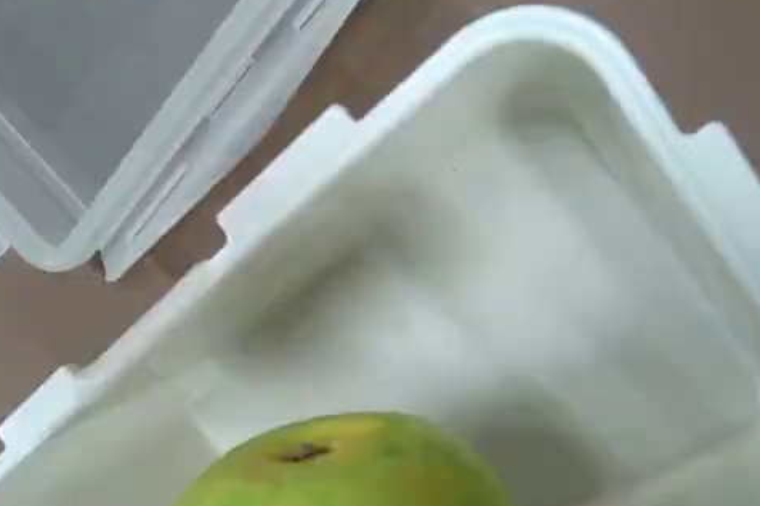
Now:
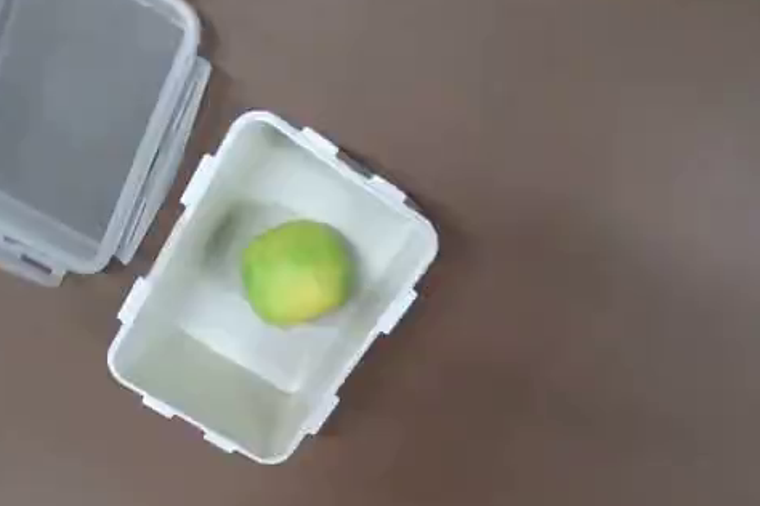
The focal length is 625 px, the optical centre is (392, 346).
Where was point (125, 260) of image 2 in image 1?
[117, 267]
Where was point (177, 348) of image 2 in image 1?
[161, 467]
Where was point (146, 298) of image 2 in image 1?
[70, 418]
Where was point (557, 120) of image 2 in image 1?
out of view
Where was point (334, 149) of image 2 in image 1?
out of view
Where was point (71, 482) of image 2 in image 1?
out of view
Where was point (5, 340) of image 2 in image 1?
out of view
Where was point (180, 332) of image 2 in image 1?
[185, 428]
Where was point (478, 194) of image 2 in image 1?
out of view
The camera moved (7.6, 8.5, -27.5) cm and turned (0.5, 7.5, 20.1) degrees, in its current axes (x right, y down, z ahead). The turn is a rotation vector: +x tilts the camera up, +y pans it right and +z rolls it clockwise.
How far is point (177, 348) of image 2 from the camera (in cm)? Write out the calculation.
Match in image 1: (161, 467)
Lens distortion: small
Without the rotation = (161, 467) rotated by (-0.5, -7.5, -20.1) degrees = (125, 570)
Shift in y = 570 − 348 = 222 px
Pixels from centre = 570 − 346 = 224 px
Depth = (focal length × move down − pixels from centre × move ahead) ÷ shift = (625 × 8.5 − 224 × (-27.5)) ÷ 222 = (5312.5 − (-6160)) ÷ 222 = 11472.5 ÷ 222 = 51.7 cm
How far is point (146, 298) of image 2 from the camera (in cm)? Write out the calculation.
Match in image 1: (70, 418)
Lens distortion: small
Without the rotation = (70, 418) rotated by (-0.5, -7.5, -20.1) degrees = (10, 559)
Shift in y = 559 − 298 = 261 px
Pixels from centre = 559 − 346 = 213 px
Depth = (focal length × move down − pixels from centre × move ahead) ÷ shift = (625 × 8.5 − 213 × (-27.5)) ÷ 261 = (5312.5 − (-5857.5)) ÷ 261 = 11170 ÷ 261 = 42.8 cm
